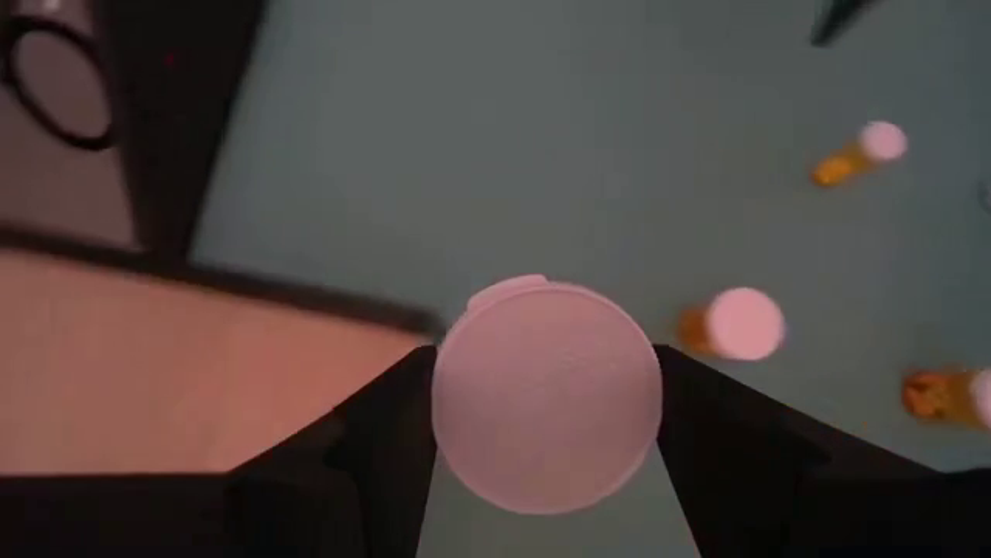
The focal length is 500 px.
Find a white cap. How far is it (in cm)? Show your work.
Position in the image: (883, 137)
Edges: (883, 121), (883, 160)
Apparent span = 160 − 121 = 39 px
Actual span ≈ 2.7 cm
Depth = focal length × actual span ÷ apparent span = 500 × 2.7 ÷ 39 = 34.6 cm
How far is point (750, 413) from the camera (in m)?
0.07
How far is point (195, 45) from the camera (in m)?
0.38
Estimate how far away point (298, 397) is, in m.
0.21
